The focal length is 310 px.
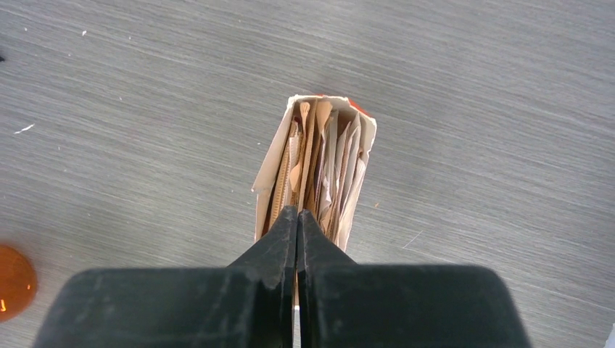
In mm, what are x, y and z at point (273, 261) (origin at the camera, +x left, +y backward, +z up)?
(8, -84, -22)

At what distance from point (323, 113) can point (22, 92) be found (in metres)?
0.347

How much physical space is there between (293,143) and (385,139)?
162 millimetres

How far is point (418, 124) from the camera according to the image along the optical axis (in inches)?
12.73

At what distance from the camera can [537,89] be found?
1.037 ft

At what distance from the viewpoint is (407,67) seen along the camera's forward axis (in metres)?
0.318

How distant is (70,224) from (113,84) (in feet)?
0.532

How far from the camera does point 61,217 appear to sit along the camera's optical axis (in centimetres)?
34.5

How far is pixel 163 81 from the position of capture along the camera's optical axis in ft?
1.073

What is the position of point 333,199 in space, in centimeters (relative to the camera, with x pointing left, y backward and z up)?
(-1.8, -19.3, -1.3)

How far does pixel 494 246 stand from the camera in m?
0.333

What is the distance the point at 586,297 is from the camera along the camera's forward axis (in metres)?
0.335

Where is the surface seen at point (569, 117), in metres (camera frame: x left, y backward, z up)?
(-0.272, -0.318, 0.062)

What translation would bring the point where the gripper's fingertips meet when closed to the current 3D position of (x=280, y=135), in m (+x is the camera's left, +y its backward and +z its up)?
(0.011, -0.045, 0.044)

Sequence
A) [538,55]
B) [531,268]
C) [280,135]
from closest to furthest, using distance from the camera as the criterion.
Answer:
[280,135]
[538,55]
[531,268]

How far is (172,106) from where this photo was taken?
12.97 inches

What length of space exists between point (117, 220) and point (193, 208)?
0.283 ft

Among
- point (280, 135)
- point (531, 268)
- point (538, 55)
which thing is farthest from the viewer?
point (531, 268)

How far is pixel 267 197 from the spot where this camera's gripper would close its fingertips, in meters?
0.053

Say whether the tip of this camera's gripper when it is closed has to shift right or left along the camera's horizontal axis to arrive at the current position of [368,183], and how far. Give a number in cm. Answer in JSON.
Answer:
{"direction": "right", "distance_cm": 7.2}

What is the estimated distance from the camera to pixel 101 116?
333mm

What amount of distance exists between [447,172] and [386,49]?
5.56 inches

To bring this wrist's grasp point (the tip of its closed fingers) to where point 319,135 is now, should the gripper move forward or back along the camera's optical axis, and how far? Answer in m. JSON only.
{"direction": "forward", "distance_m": 0.044}

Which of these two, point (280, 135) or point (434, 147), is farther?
point (434, 147)

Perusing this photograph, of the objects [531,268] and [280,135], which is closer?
[280,135]

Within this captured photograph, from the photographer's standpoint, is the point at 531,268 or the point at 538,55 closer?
the point at 538,55

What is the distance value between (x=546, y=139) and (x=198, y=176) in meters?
0.366
